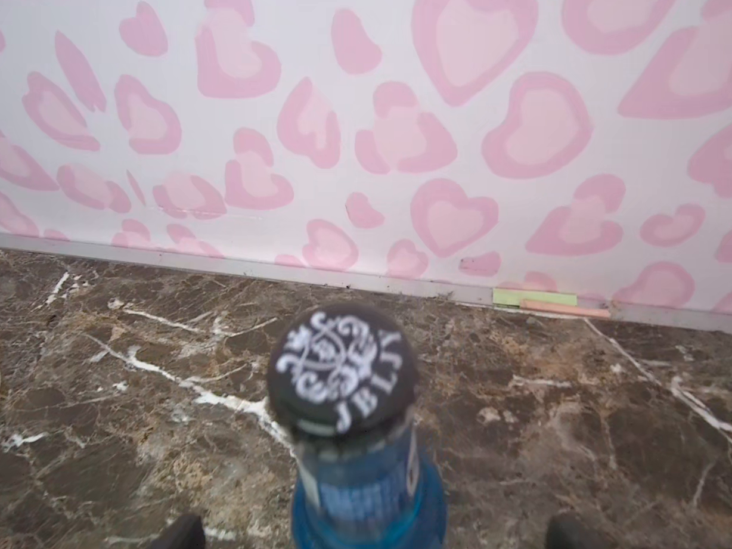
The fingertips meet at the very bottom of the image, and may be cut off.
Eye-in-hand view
finger alignment to the blue bottle - 1 millimeter to the left, then 13 millimeters up
